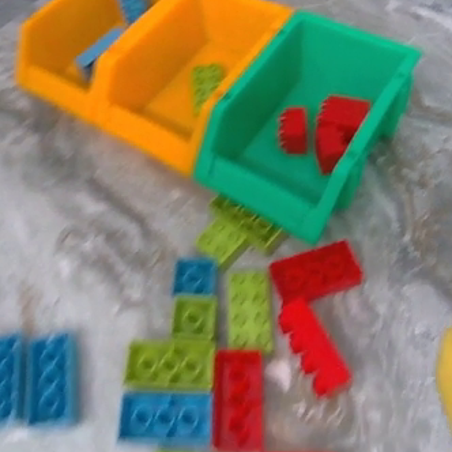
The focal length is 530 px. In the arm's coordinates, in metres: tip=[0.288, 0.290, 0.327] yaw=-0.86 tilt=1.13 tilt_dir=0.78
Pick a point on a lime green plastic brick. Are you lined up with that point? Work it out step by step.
Lime green plastic brick: at (158, 364)
Going straight down, the gripper lands: below the image
Error right in the image ~ -0.076 m
Error up in the image ~ 0.094 m
Image right, in the arm's axes = (cos(yaw), sin(yaw)) = (cos(-0.86), sin(-0.86)) = (0.652, -0.758)
Image up, in the arm's axes = (-sin(yaw), cos(yaw)) = (0.758, 0.652)
Move = error right * image right + error up * image up = -0.076 * (0.652, -0.758) + 0.094 * (0.758, 0.652) = (0.022, 0.119) m
Target = tip + move = (0.288, 0.290) + (0.022, 0.119) = (0.310, 0.409) m
Distance to move = sqrt(0.022**2 + 0.119**2) = 0.121 m
Lined up (within 0.02 m)? 0.121 >= 0.02, so no
